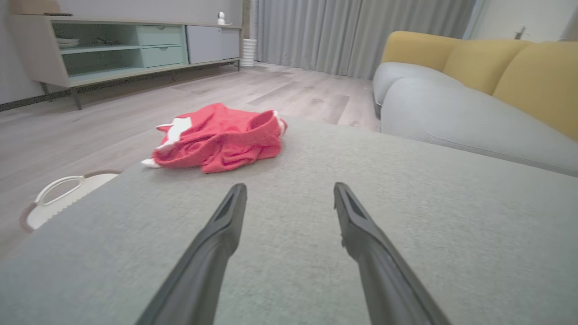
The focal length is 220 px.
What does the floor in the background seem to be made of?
Wood or wood-look planks
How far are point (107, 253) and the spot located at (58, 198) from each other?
Approx. 51.7cm.
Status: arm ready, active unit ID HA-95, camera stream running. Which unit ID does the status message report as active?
The active unit ID is HA-95.
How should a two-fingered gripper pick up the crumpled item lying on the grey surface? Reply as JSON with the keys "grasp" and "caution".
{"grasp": "pinch a raised fold between the fingers and lift slowly", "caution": "it is soft and may sag or drag, so lift it clear of the surface before moving sideways"}
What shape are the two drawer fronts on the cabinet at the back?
Rectangular
